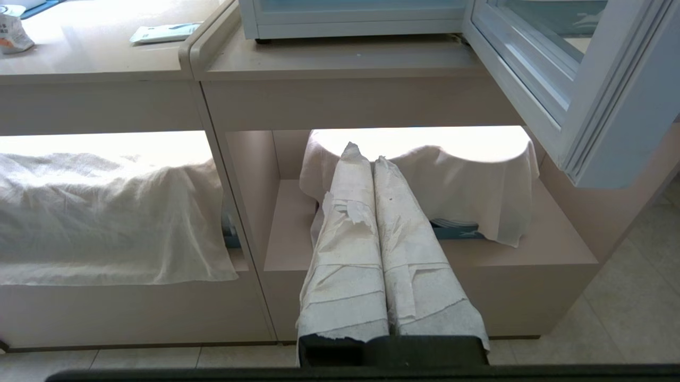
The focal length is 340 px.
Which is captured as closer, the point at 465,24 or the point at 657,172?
the point at 465,24

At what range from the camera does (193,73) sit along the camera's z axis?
0.51m

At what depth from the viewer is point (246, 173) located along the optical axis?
2.386ft

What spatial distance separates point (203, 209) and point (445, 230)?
600mm

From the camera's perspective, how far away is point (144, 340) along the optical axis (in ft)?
3.49

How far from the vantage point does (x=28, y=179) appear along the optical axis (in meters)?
0.83

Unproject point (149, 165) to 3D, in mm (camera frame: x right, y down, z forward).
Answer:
(-456, -58, 818)

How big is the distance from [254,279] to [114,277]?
1.098ft

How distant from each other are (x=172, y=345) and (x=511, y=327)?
1.06m

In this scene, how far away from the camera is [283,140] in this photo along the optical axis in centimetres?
102.2

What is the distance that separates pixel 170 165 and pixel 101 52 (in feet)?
0.94

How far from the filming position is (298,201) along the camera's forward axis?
3.334 feet

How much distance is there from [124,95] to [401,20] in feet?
1.48

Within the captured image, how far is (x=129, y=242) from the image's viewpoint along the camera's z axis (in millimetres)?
843

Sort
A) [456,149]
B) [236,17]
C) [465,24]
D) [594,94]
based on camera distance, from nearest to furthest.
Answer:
[594,94] → [465,24] → [236,17] → [456,149]

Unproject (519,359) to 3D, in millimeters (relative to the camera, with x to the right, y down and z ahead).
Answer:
(545, 523, 1058)

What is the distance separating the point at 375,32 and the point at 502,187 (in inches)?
16.99

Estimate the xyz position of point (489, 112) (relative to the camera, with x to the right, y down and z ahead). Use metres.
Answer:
(0.240, -0.127, 0.566)

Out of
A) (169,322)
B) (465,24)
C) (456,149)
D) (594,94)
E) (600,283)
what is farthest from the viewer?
(600,283)

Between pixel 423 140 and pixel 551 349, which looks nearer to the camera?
pixel 423 140

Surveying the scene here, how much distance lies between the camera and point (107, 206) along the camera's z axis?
0.81 m

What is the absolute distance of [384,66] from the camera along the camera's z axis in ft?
1.67

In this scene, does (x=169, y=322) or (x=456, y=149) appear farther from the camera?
(x=169, y=322)
